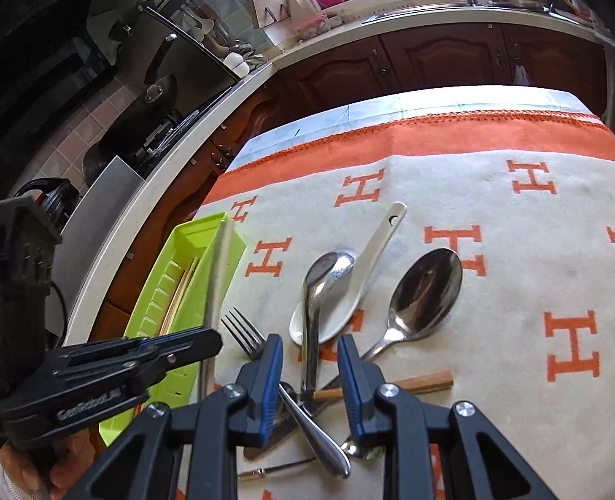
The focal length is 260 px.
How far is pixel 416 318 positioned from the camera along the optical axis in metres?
0.14

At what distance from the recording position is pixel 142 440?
0.05 metres

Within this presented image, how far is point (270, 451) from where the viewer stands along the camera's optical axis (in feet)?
0.46

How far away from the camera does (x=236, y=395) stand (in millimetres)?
72

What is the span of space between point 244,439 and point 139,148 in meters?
0.85

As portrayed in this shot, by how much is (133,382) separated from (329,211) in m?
0.22

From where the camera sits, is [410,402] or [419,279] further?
[419,279]

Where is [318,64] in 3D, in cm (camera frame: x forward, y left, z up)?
(65.5, -3.2, 58.4)

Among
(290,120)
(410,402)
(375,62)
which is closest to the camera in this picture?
(410,402)

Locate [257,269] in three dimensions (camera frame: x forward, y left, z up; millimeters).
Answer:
(256, 50, -20)

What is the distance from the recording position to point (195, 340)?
0.453 ft

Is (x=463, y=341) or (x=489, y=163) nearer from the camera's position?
(x=463, y=341)

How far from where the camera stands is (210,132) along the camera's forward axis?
51.0 cm

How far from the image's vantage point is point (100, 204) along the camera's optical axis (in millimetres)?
363

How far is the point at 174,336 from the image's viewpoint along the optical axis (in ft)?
0.44

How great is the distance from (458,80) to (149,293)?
2.872 feet

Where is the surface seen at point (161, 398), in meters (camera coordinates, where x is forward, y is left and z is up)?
(0.174, 0.131, -0.128)

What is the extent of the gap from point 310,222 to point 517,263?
191 mm

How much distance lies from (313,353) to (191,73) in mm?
917

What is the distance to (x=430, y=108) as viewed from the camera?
291 mm

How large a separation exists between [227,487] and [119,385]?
7.4cm

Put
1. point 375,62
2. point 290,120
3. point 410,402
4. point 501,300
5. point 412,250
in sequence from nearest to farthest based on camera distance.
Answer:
1. point 410,402
2. point 501,300
3. point 412,250
4. point 375,62
5. point 290,120

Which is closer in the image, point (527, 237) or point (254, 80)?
point (527, 237)
